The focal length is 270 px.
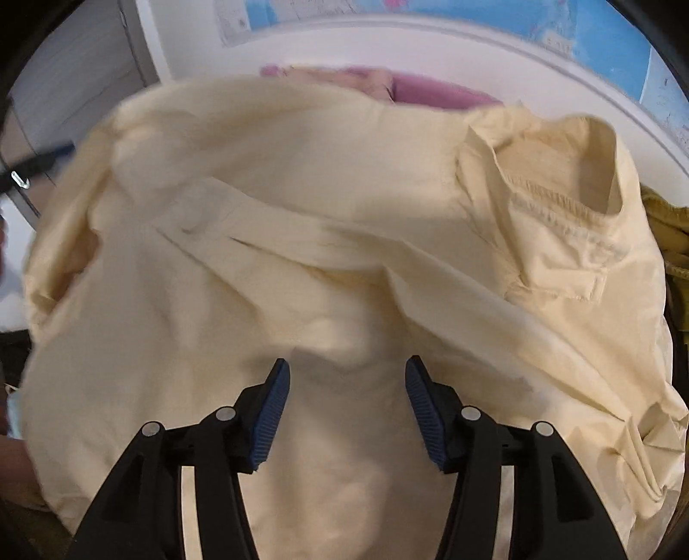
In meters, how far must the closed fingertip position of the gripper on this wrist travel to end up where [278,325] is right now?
0.042

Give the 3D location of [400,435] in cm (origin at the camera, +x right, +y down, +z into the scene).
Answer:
(2.6, 6.5, 11.4)

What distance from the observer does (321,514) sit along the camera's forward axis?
0.317 ft

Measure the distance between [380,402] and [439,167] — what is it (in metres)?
0.167

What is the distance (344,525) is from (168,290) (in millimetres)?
158

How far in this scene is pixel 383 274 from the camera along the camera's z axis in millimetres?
133

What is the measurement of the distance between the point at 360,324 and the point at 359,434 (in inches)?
2.12

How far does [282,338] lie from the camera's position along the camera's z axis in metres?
0.129

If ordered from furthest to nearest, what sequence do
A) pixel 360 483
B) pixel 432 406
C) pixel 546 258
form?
pixel 546 258, pixel 360 483, pixel 432 406

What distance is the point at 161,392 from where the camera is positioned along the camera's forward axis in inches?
4.46

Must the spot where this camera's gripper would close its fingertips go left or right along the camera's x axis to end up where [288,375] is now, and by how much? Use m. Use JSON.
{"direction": "left", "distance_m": 0.026}

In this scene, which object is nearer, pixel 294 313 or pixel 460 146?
pixel 294 313

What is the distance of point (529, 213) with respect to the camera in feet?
0.437

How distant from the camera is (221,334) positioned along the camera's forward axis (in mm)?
128

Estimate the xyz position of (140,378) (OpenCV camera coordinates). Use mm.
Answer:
(-119, 46, 115)

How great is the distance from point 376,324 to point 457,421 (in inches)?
2.72

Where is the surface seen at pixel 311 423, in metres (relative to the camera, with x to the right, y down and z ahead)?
(-0.017, 0.059, 0.116)

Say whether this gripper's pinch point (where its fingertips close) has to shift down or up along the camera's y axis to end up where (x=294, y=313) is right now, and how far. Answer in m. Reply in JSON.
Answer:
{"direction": "up", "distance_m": 0.029}

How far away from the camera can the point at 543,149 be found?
139 millimetres

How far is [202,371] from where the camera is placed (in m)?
0.120

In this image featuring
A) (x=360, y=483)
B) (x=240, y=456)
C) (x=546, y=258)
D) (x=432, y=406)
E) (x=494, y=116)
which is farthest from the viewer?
(x=494, y=116)

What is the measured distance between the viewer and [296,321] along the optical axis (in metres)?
0.130

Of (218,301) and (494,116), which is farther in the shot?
(494,116)

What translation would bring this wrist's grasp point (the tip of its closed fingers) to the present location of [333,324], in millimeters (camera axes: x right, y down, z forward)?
(-7, -24, 2)

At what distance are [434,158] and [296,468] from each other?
0.218 m

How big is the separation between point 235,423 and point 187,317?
0.268ft
